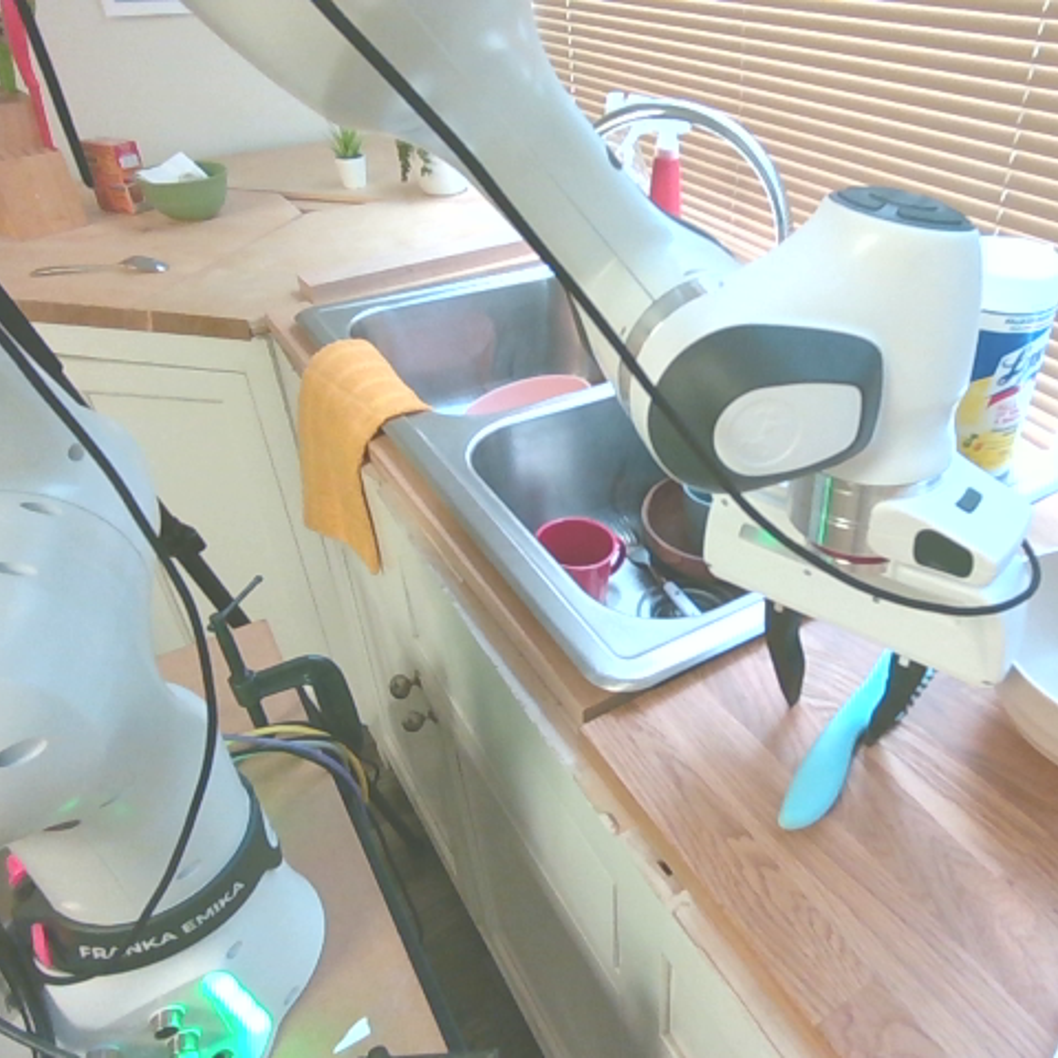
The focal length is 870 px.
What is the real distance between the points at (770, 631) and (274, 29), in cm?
43.3
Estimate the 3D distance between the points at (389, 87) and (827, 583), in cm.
35.1
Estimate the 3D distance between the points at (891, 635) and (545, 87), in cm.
34.1
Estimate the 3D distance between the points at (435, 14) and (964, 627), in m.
0.378
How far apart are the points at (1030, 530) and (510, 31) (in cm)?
34.0
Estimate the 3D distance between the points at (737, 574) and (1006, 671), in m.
0.171
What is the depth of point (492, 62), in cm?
31.2
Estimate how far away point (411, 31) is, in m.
0.270
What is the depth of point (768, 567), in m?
0.544
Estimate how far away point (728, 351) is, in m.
0.368
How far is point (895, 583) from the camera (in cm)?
49.0
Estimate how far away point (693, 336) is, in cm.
37.4
